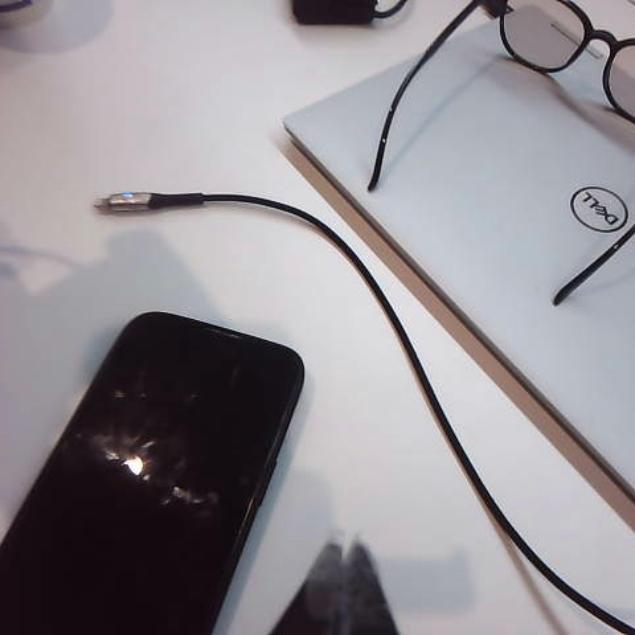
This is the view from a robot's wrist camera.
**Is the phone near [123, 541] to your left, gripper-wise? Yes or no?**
Yes.

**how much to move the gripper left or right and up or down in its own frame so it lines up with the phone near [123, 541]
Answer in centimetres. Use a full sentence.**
It's 9.1 centimeters to the left and 10.1 centimeters down in the gripper's frame.

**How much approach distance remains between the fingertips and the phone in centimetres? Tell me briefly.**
Looks like 7.9 centimeters.

